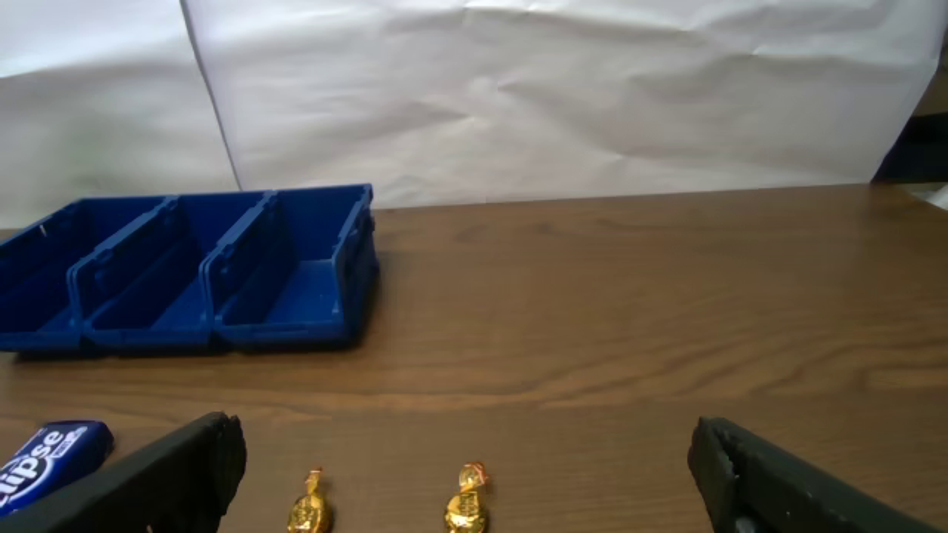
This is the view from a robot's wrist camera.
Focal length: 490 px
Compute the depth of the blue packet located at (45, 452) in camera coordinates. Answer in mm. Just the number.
281
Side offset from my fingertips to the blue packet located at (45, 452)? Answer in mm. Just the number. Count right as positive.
-251
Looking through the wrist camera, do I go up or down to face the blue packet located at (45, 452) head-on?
down
